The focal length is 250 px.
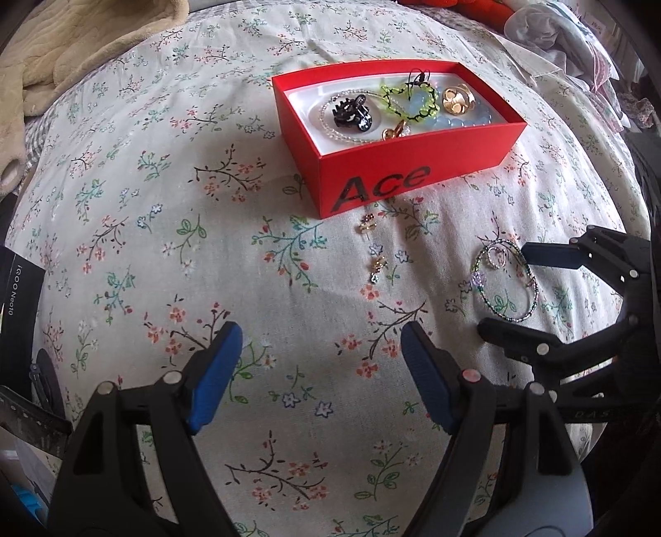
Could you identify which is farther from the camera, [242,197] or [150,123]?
[150,123]

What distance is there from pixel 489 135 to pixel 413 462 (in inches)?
8.30

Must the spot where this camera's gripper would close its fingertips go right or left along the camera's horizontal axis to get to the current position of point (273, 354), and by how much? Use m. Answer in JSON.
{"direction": "left", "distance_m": 0.025}

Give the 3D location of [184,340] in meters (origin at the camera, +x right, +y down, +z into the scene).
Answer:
(-0.080, 0.047, 0.130)

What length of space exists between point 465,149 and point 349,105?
83 mm

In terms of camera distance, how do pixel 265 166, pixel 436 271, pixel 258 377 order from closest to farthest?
1. pixel 258 377
2. pixel 436 271
3. pixel 265 166

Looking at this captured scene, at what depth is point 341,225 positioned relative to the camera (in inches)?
6.37

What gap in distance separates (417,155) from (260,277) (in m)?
0.117

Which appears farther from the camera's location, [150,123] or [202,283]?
[150,123]

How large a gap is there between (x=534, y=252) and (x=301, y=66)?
0.291m

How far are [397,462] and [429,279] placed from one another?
0.371 feet

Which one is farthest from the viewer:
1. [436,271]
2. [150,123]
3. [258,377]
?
[150,123]

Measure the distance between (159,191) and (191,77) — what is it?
8.99 inches

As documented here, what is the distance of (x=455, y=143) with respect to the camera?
0.426 feet

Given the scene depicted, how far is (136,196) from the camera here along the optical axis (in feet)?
0.533

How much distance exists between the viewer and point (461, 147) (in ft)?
0.445

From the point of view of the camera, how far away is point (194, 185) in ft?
0.533

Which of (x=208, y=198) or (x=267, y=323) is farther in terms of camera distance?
(x=208, y=198)

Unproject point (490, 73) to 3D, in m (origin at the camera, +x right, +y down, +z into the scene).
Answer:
(0.293, -0.319, 0.268)

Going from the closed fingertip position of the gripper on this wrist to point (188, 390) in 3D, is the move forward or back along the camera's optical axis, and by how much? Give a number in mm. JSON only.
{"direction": "back", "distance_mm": 65}

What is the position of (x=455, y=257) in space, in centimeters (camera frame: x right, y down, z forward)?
(8.8, -0.2, 14.7)

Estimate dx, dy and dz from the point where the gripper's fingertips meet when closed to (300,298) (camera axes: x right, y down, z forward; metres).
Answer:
(-0.010, -0.013, 0.012)

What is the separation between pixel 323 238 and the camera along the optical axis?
15.7cm

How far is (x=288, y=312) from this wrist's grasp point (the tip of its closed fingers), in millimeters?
20

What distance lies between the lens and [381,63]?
150mm

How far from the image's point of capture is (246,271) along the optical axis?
149 millimetres

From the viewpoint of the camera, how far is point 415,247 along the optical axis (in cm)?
15.7
